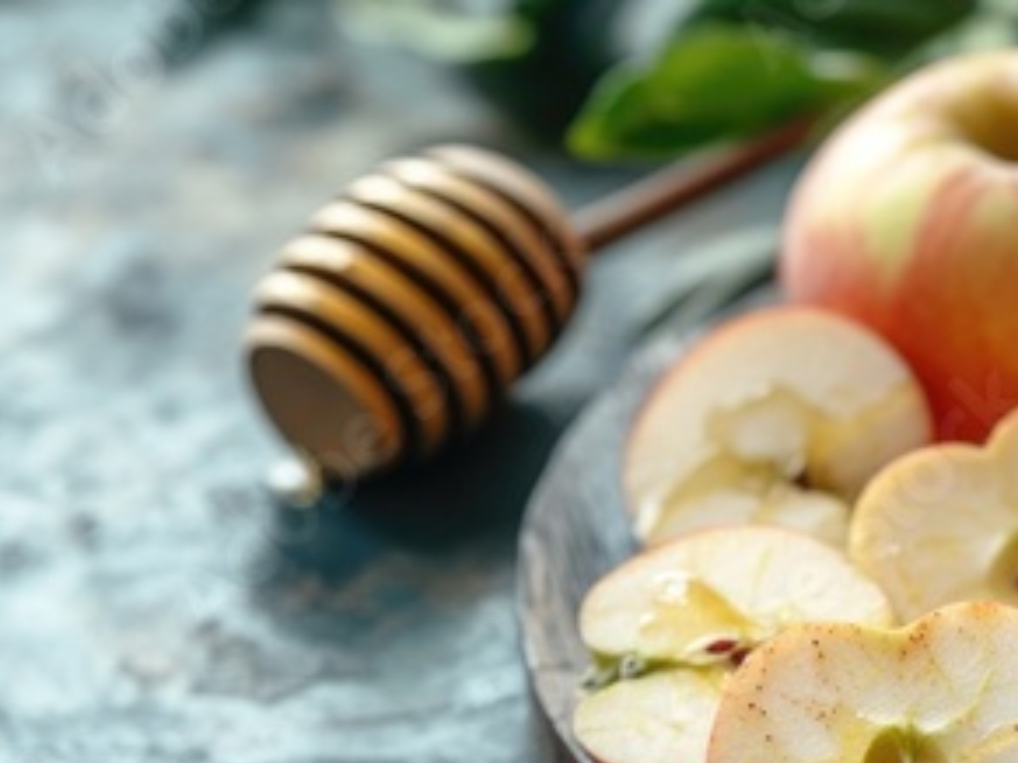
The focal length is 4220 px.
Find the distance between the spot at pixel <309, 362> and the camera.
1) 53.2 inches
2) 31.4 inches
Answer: 2
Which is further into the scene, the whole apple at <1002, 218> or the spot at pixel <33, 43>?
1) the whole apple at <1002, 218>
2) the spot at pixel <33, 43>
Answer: 2
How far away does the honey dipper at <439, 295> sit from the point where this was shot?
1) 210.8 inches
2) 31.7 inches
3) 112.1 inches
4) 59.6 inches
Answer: 2
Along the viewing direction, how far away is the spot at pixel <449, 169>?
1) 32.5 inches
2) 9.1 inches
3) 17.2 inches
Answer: 1
